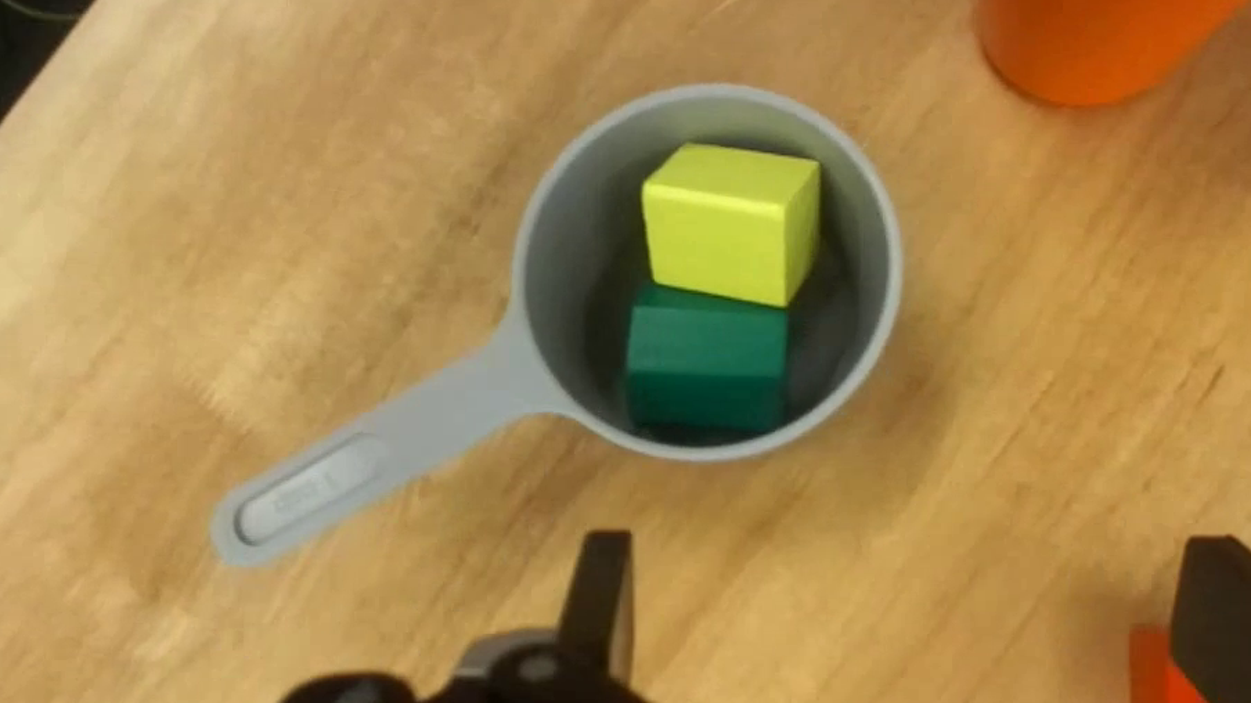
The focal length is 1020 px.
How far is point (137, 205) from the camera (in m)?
0.306
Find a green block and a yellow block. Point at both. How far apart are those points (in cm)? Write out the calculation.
Green block: pixel (705, 339), depth ~ 24.0 cm
Yellow block: pixel (729, 201), depth ~ 22.3 cm
Offset in the image plane ~ 2.9 cm
Depth offset = 24.0 - 22.3 = 1.7 cm
Distance = sqrt(offset in the image plane**2 + depth offset**2) = sqrt(2.9**2 + 1.7**2) = 3.4 cm
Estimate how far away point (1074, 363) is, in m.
0.271
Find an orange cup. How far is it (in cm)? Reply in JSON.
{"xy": [1099, 14], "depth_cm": 22.0}
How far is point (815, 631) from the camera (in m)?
0.270
